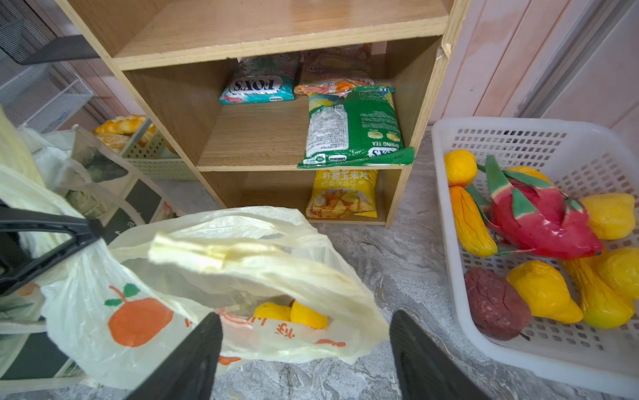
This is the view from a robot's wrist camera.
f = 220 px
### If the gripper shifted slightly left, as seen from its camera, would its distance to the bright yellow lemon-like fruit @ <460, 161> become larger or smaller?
Larger

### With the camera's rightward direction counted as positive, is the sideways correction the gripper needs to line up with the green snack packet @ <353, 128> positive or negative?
Positive

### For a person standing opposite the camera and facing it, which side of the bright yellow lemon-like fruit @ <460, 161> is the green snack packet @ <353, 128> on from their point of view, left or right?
Right

